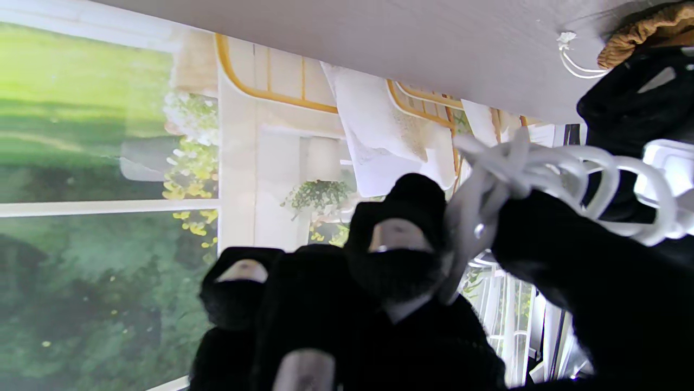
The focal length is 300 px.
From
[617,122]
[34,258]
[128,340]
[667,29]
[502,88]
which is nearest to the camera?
[617,122]

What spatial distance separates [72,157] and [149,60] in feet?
0.432

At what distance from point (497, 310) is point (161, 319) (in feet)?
2.826

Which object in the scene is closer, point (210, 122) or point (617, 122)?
point (617, 122)

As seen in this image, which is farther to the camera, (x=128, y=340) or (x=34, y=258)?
(x=128, y=340)

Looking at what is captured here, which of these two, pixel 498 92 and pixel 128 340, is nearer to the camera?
pixel 128 340

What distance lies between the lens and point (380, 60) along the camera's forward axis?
0.414 m

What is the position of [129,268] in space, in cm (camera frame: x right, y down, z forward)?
(-24.6, 8.3, 32.2)

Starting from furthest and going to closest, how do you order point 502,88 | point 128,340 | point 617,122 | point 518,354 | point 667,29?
point 518,354
point 502,88
point 128,340
point 667,29
point 617,122

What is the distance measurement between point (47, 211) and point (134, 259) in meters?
0.088

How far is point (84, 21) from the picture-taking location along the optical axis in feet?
0.988

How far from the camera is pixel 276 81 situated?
42.0 cm

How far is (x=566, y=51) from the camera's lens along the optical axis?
0.347 meters

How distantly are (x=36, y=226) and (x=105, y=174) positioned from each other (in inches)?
2.88

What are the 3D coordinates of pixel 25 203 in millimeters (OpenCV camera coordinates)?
(-306, 10, 271)

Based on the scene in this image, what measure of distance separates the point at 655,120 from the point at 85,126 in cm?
44.2

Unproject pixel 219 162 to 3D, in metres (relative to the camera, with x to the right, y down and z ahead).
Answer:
(-0.171, -0.039, 0.376)

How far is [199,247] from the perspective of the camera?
1.211 feet

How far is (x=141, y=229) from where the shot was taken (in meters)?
0.328

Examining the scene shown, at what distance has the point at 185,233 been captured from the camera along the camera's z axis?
0.357m

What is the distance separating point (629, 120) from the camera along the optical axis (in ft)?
0.453

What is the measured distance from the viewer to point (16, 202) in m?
0.267

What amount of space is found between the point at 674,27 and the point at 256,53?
433 millimetres
